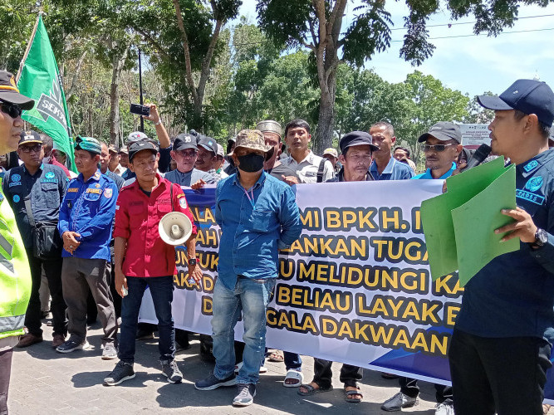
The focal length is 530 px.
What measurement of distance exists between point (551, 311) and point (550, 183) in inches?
22.3

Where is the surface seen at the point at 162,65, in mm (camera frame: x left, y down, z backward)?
(4108, -5074, -19044)

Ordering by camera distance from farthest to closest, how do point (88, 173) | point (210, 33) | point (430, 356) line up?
point (210, 33) > point (88, 173) > point (430, 356)

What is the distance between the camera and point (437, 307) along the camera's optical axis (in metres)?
3.98

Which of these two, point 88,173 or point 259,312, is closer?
point 259,312

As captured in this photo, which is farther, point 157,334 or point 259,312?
point 157,334

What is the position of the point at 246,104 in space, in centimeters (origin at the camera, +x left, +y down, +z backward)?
(237, -791, -4104)

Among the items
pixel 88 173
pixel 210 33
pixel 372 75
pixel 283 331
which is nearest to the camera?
pixel 283 331

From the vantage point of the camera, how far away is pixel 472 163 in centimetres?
276

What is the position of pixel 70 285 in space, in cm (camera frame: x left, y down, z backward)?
(220, 83, -564)

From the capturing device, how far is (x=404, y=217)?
4126 mm

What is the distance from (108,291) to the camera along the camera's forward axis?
572cm

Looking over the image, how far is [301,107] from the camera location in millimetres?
41080

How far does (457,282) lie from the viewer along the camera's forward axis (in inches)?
155

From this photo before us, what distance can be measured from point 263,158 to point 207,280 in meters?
1.58

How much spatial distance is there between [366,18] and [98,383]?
1300cm

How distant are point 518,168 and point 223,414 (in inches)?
114

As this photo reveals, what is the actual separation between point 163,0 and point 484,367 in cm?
1733

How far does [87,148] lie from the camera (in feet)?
18.4

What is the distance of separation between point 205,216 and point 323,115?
34.7 ft

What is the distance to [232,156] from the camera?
4337 millimetres

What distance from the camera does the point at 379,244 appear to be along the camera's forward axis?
422 centimetres
